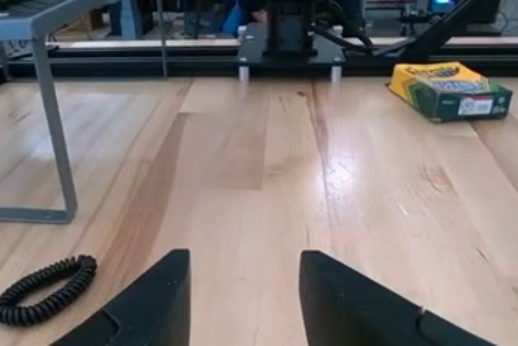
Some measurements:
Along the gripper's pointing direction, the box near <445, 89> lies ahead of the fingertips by 36.2 centimeters.
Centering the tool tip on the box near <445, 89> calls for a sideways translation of 21.4 centimeters to the right.
